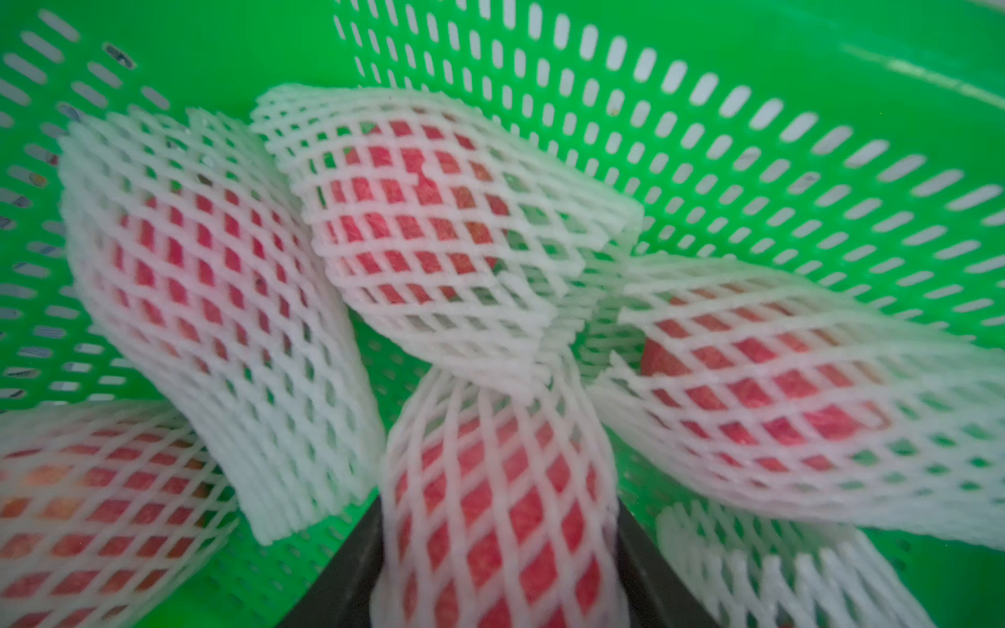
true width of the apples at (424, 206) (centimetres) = 6
